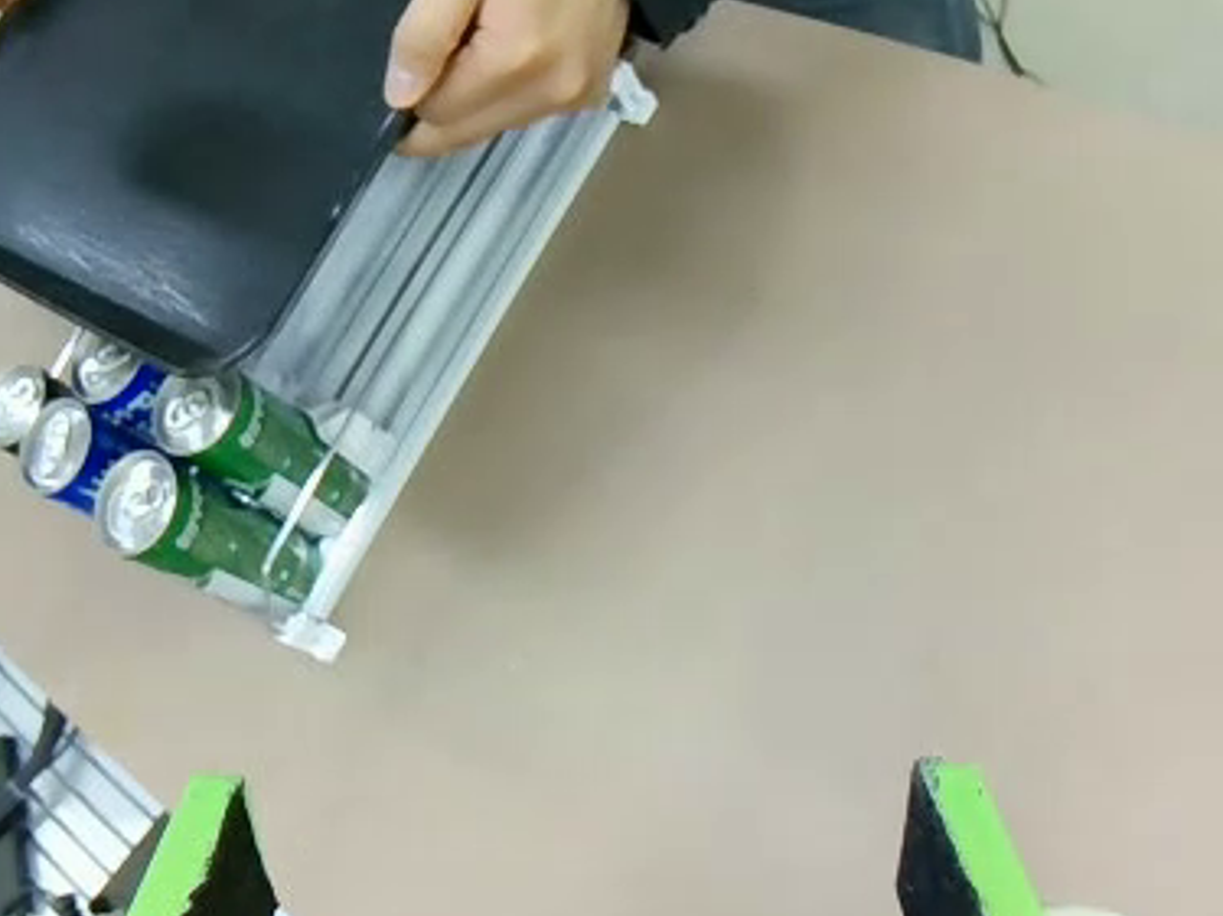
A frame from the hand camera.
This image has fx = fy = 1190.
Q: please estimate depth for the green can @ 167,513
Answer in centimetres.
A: About 52.7 centimetres from the camera.
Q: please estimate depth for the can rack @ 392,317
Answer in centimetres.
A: About 69.7 centimetres from the camera.
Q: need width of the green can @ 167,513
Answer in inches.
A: roughly 1.8 inches
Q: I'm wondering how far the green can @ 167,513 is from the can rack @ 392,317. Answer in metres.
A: approx 0.214 metres
